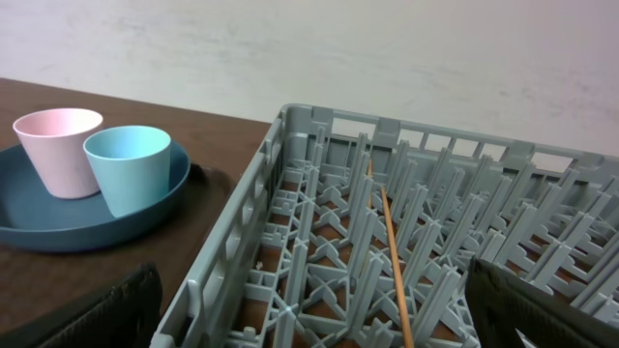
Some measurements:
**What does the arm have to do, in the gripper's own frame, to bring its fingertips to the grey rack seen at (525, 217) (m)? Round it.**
It's 0.22 m right, 0.10 m down and 0.20 m forward.

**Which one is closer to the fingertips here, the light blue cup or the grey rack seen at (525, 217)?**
I'd say the light blue cup.

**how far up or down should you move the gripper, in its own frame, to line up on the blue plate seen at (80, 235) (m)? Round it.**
Shift 0.08 m down.

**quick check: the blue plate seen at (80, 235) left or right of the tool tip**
Left for the blue plate.

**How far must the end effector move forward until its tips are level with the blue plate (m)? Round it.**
Roughly 0.14 m.

